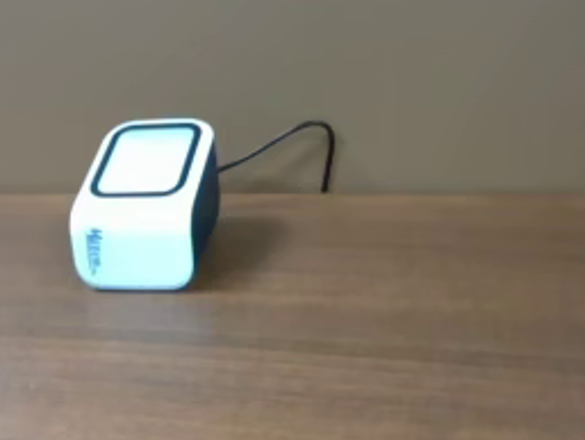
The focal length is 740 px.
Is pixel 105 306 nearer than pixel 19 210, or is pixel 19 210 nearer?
pixel 105 306

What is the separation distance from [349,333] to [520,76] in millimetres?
260

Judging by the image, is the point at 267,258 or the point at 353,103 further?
the point at 353,103

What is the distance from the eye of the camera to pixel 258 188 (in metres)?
0.663

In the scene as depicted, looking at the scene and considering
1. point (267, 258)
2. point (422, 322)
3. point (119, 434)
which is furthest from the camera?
point (267, 258)

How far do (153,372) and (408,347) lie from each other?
0.150 meters

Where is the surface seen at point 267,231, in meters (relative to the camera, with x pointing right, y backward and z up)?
(-0.020, -0.586, -0.009)

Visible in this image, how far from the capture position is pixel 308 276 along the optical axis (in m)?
0.517

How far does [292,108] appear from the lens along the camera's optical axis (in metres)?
0.623

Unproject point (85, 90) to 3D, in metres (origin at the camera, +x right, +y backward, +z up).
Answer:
(-0.184, -0.654, 0.115)

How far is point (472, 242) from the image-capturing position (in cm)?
54.1

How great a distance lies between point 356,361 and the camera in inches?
16.71

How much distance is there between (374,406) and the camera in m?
0.388

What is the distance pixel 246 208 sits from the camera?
0.630 m

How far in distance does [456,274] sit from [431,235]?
0.061 meters

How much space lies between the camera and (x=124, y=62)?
25.02 inches

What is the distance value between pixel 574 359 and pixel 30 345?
32.9cm

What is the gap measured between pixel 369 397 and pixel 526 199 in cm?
27.3

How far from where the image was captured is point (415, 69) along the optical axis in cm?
58.8

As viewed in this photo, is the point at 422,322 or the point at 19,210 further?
the point at 19,210

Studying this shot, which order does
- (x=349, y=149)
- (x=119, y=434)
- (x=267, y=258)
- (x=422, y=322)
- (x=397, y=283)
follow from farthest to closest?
(x=349, y=149), (x=267, y=258), (x=397, y=283), (x=422, y=322), (x=119, y=434)

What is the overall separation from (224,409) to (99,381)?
0.269ft

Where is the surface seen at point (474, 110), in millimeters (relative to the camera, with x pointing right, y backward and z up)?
(145, -593, 87)
